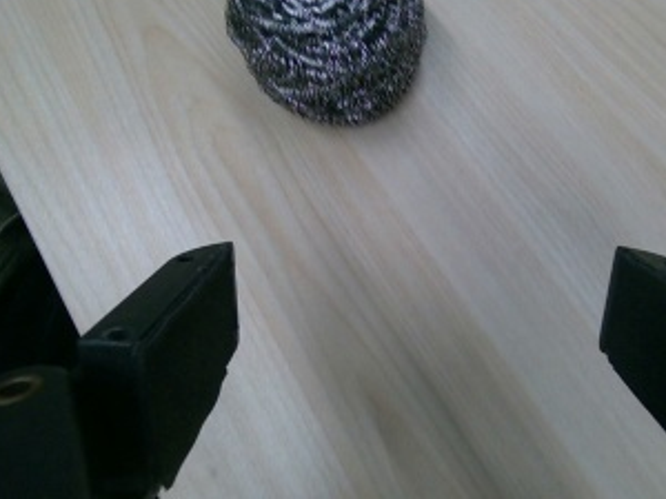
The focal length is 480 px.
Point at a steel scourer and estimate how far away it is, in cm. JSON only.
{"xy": [327, 36], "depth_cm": 13.3}
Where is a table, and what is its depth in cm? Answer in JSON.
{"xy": [525, 242], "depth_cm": 15.4}
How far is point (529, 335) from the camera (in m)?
0.147
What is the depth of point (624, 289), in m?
0.087
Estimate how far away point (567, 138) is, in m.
0.162
